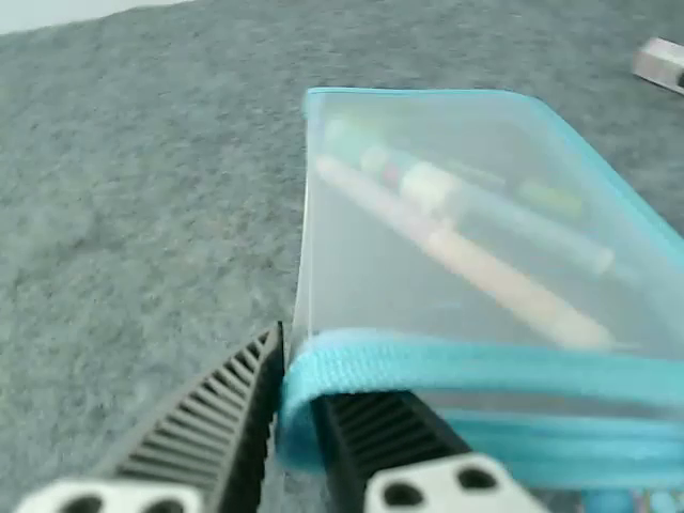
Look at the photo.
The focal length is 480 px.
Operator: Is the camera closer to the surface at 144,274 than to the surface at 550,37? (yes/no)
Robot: yes
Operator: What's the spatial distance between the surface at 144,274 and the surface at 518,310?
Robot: 17.9 cm
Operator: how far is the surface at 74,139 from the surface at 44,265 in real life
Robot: 10.7 cm
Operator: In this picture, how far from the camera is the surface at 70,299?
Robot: 24.0 cm
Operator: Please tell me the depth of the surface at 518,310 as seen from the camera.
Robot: 19.2 cm
